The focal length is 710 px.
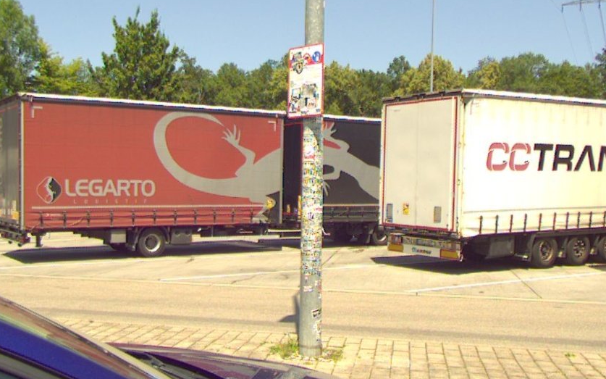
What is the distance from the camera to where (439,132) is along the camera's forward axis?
16707mm

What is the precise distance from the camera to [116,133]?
18.0 metres

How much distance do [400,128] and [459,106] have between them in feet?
5.83

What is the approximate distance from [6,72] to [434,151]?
3042 cm

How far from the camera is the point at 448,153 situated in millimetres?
16120

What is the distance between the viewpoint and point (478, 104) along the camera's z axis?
658 inches

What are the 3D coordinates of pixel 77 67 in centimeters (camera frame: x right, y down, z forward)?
(-1449, -755, 4445)

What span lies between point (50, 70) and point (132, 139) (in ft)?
83.7

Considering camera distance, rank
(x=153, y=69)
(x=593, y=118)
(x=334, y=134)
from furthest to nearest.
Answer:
(x=153, y=69)
(x=334, y=134)
(x=593, y=118)

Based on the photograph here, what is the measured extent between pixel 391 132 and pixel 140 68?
28393 mm

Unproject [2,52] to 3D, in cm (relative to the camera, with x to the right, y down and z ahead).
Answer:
(-1697, -743, 3876)

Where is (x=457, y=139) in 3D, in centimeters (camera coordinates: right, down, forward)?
(336, -104, 1640)

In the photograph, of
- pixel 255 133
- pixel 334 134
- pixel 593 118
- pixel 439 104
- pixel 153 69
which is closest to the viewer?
pixel 439 104

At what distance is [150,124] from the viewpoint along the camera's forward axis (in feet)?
61.4

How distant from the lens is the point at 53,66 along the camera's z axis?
4161 centimetres

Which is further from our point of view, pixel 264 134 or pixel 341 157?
pixel 341 157

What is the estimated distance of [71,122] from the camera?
56.9ft

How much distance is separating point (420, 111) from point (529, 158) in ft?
9.65

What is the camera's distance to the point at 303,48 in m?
6.57

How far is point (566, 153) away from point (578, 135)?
643 millimetres

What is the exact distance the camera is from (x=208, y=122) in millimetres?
19764

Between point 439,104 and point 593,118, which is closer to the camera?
point 439,104

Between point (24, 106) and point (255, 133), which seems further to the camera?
point (255, 133)
